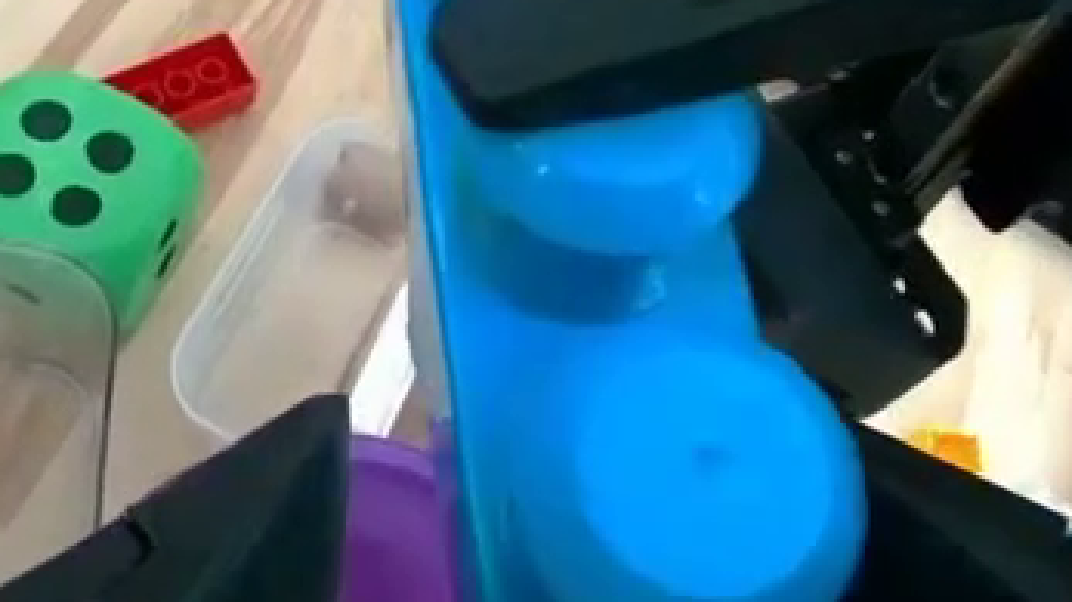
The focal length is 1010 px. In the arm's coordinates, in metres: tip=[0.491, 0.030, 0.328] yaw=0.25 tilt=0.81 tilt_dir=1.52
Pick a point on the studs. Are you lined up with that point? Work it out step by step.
Studs: pixel (687, 449)
Where the gripper would land if lowered vertically: (570, 439)
Error right in the image ≈ -0.005 m, after correcting for the viewing angle (in raw pixels, the point is right of the landing spot)
Error up in the image ≈ -0.009 m
Image right, in the arm's axes = (cos(yaw), sin(yaw)) = (cos(0.25), sin(0.25)) = (0.969, 0.247)
Image up, in the arm's axes = (-sin(yaw), cos(yaw)) = (-0.247, 0.969)
Move = error right × image right + error up × image up = -0.005 × (0.969, 0.247) + (-0.009) × (-0.247, 0.969) = (-0.003, -0.010) m
Target = tip + move = (0.491, 0.030) + (-0.003, -0.010) = (0.488, 0.020) m
Length of the move = √((-0.003)² + (-0.010)²) = 0.010 m
Lined up (within 0.02 m)? 0.010 < 0.02, so yes
